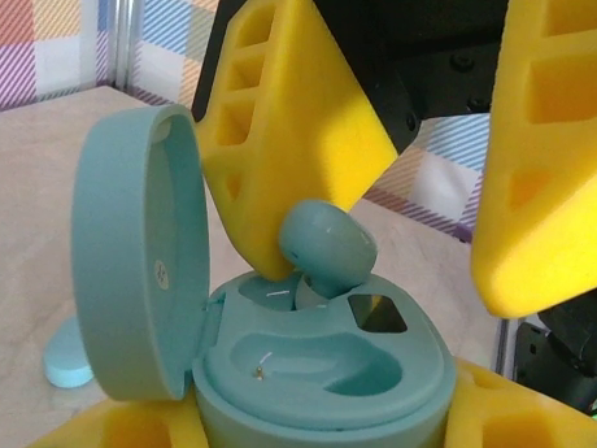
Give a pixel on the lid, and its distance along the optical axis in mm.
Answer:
(130, 253), 53 mm

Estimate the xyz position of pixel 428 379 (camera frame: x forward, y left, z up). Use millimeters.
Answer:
(66, -17, -20)

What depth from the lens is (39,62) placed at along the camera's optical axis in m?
0.773

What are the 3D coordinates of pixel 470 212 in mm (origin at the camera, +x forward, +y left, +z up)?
(771, -265, 18)

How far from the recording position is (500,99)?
0.072 metres

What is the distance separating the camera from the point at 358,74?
0.409 feet

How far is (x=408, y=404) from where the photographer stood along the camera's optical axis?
6.2 cm

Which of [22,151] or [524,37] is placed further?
[22,151]

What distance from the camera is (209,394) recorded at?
6.7 cm

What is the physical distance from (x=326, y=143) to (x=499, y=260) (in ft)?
0.184

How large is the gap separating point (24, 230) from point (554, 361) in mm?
524

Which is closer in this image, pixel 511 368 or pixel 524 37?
pixel 524 37

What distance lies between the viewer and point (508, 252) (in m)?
0.065

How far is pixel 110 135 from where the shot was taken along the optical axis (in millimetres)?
58

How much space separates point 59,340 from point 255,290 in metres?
0.351

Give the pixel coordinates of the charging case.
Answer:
(331,387)

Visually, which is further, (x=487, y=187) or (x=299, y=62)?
(x=299, y=62)

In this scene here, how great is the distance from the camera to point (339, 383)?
0.246 ft

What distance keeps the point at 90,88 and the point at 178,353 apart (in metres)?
0.929
